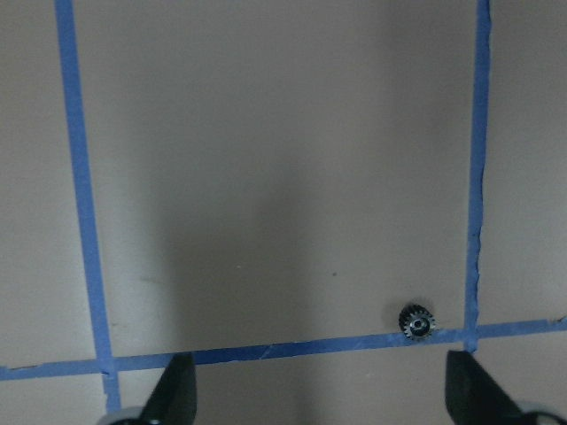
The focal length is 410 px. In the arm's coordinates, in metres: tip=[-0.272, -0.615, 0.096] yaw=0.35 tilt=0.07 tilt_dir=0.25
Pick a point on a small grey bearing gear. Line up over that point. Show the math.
Small grey bearing gear: at (418, 325)
Spot straight below the gripper: (294, 283)
Gap right in the image ≈ 0.081 m
Gap up in the image ≈ -0.031 m
Image right, in the arm's axes = (cos(yaw), sin(yaw)) = (cos(0.35), sin(0.35)) = (0.939, 0.343)
Image up, in the arm's axes = (-sin(yaw), cos(yaw)) = (-0.343, 0.939)
Move = gap right × image right + gap up × image up = 0.081 × (0.939, 0.343) + (-0.031) × (-0.343, 0.939) = (0.087, -0.001) m
Goal = tip + move = (-0.272, -0.615) + (0.087, -0.001) = (-0.185, -0.616) m
Length of the move = √(0.087² + (-0.001)²) = 0.087 m
Lined up to begin with (within 0.02 m)? 0.087 ≥ 0.02, so no
